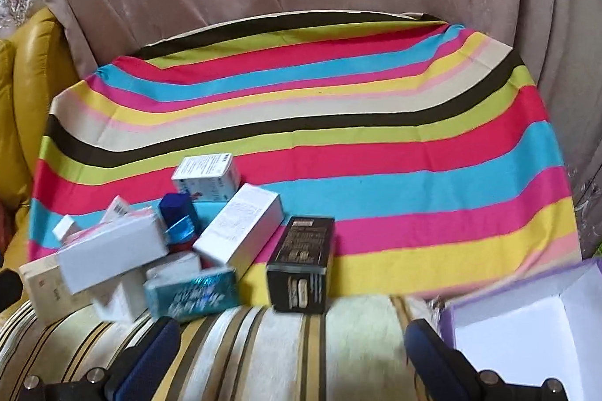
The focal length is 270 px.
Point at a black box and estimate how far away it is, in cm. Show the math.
Position in the image: (303, 264)
Edges: (268, 261), (328, 267)
Span in pixels = √((328 - 268)² + (267 - 261)²) = 60 px
Actual span ≈ 3.7 cm
Distance from the camera = focal length · actual span / span in pixels = 270 · 3.7 / 60 = 16.6 cm
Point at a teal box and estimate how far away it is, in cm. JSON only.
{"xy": [193, 296], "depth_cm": 17.6}
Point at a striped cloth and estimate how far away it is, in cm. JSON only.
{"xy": [333, 110], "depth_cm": 39.3}
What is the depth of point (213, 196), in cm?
29.2
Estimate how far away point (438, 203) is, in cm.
26.1
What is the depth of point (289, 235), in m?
0.190
